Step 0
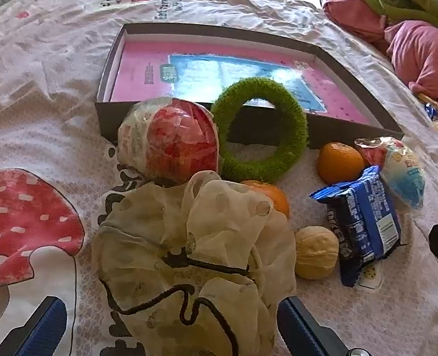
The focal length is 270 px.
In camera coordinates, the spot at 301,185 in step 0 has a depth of 19.8 cm.
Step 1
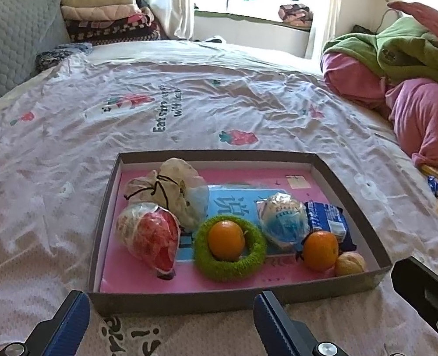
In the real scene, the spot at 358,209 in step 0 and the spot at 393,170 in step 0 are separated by 5.6 cm, point to point.
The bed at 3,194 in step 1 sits 28.7 cm from the camera.
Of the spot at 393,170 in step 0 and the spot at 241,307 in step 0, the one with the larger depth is the spot at 393,170 in step 0.
